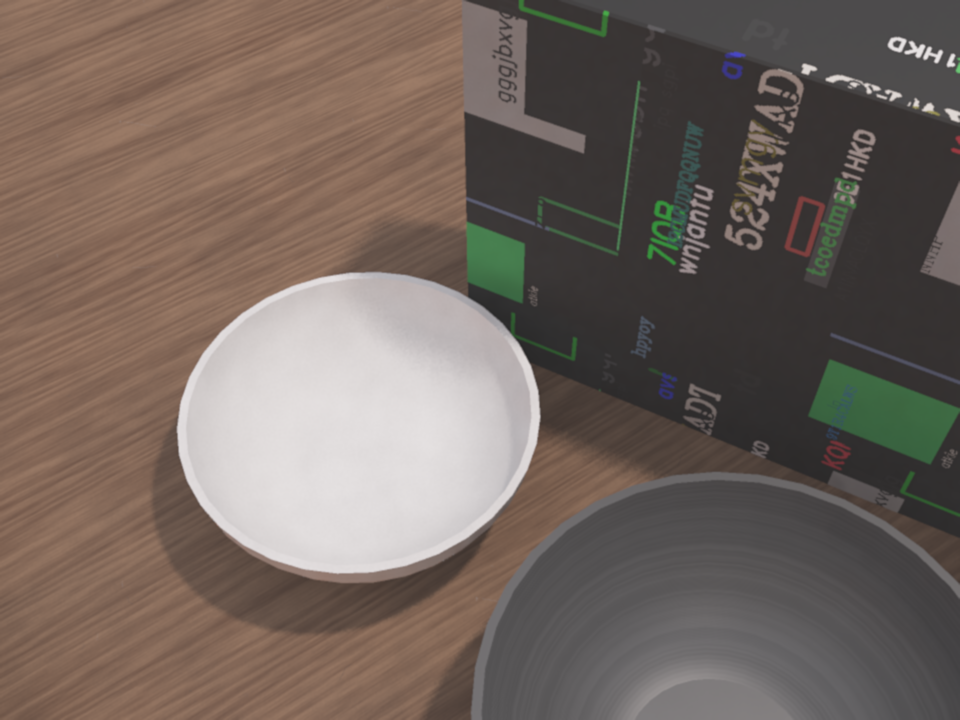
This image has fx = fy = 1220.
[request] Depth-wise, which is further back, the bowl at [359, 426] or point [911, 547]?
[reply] The bowl at [359, 426].
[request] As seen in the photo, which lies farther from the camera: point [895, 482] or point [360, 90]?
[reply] Point [360, 90].
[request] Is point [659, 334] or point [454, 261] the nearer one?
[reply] Point [659, 334].
